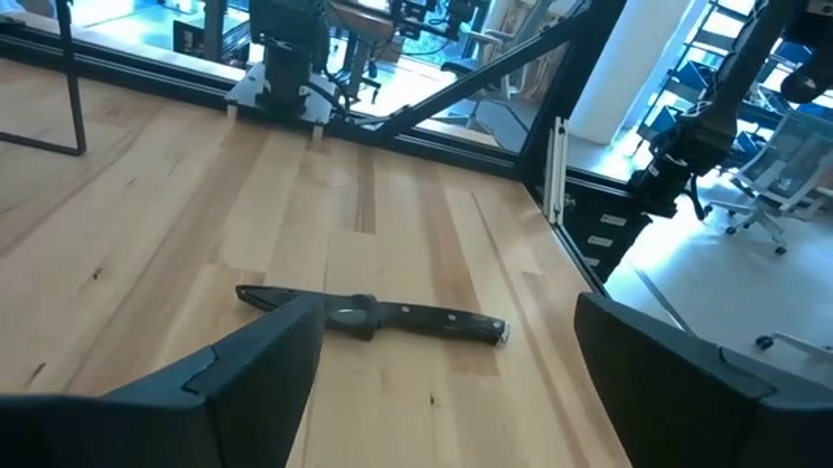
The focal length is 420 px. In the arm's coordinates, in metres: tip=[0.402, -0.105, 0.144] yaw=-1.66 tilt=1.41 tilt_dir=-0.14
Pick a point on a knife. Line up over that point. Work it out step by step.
Knife: at (371, 316)
Going straight down, the gripper lands: below the picture
Error right in the picture ≈ -0.008 m
Error up in the picture ≈ 0.143 m
Picture right, in the arm's axes = (cos(yaw), sin(yaw)) = (cos(-1.66), sin(-1.66)) = (-0.089, -0.996)
Picture up, in the arm's axes = (-sin(yaw), cos(yaw)) = (0.996, -0.089)
Move = error right × picture right + error up × picture up = -0.008 × (-0.089, -0.996) + 0.143 × (0.996, -0.089) = (0.143, -0.005) m
New position = tip + move = (0.402, -0.105) + (0.143, -0.005) = (0.545, -0.110) m
Length of the move = √(0.143² + (-0.005)²) = 0.143 m
Lined up already (within 0.02 m)? 0.143 ≥ 0.02, so no
